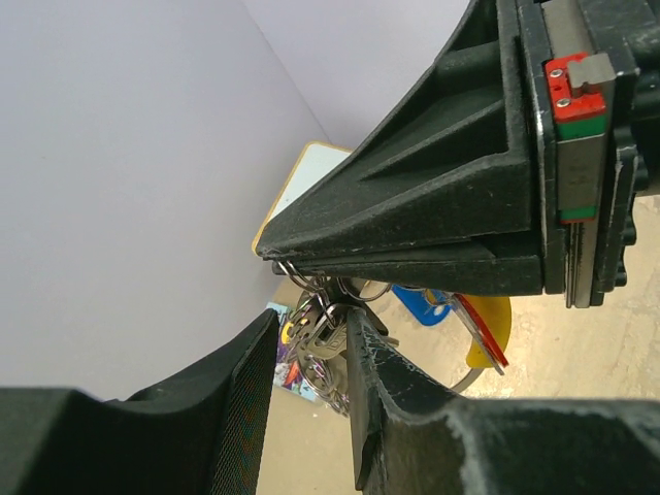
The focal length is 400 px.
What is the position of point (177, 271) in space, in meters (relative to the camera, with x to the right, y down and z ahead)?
(-0.265, 0.035, 0.673)

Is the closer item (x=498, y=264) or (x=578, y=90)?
(x=578, y=90)

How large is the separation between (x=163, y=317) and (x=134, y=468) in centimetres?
67.6

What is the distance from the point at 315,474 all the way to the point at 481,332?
1.555 ft

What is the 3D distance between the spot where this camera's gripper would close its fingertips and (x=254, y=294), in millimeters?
668

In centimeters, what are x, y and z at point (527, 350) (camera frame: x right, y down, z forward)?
(24.1, 12.4, 49.9)

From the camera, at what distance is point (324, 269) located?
12.2 centimetres

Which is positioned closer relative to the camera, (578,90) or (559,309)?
(578,90)

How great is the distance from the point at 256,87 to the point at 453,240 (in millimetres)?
754

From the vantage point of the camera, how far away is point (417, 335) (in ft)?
1.943

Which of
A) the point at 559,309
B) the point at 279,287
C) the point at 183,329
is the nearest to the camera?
the point at 559,309

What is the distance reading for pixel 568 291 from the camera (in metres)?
0.115

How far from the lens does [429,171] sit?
112 millimetres

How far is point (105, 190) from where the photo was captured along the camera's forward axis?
0.581 meters

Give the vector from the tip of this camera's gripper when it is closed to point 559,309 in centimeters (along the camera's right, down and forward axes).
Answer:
(29.6, 5.1, 36.2)

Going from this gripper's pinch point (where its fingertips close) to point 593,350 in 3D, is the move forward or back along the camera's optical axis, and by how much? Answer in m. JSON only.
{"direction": "forward", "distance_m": 0.314}

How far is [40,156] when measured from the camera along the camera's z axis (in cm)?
51.9

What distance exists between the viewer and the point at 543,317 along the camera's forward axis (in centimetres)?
51.5

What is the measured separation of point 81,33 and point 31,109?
0.424ft

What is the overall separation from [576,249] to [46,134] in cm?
62.9

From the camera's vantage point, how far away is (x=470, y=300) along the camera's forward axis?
150 mm

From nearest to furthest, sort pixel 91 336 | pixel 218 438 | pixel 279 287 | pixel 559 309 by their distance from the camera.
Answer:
pixel 218 438 → pixel 559 309 → pixel 91 336 → pixel 279 287

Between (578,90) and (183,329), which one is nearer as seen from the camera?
(578,90)

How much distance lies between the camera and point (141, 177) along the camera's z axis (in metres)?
0.619

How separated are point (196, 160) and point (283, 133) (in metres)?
0.207

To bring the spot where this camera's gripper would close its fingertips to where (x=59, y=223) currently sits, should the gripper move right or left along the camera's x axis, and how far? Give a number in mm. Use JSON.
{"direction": "left", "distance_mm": 368}

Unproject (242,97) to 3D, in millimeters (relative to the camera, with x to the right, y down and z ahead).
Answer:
(-172, -286, 743)
